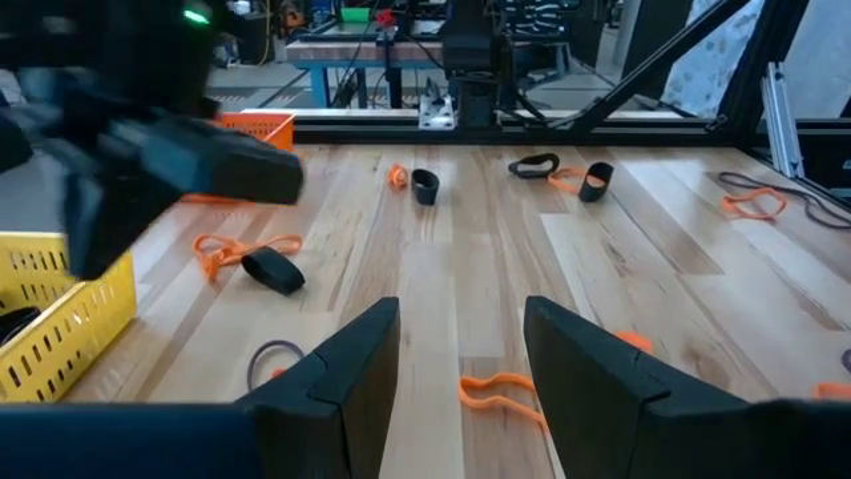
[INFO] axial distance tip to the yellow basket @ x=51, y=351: 9.7 centimetres.
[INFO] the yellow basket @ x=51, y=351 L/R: Left.
